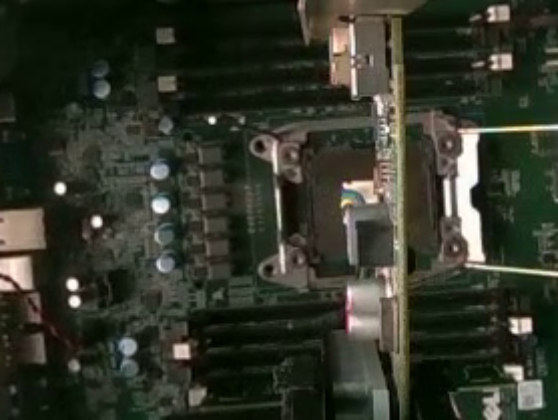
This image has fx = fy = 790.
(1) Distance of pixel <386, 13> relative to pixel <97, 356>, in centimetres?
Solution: around 27.3 centimetres
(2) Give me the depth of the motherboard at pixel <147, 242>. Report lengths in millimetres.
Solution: around 361 millimetres
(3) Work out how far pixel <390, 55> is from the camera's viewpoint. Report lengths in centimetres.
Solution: around 13.5 centimetres
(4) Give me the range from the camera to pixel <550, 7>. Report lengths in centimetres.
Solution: around 33.6 centimetres
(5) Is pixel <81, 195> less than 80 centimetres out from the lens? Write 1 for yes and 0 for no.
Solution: 1
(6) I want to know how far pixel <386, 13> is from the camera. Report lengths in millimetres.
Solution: around 133 millimetres
